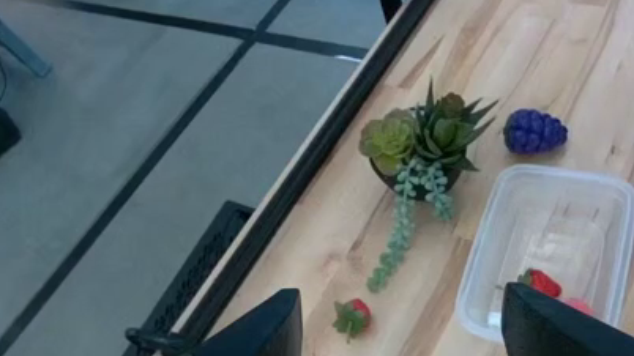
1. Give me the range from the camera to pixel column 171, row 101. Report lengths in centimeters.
The camera is 227.3 cm from pixel column 171, row 101.
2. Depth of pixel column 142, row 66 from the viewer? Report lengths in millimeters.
Around 2519 mm.
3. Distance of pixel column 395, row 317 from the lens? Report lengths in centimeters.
Maybe 48.1 cm.
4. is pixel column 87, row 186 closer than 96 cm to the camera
no
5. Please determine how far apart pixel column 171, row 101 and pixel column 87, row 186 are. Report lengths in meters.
I get 0.493 m.
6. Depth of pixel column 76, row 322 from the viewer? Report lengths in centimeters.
Maybe 171.2 cm.
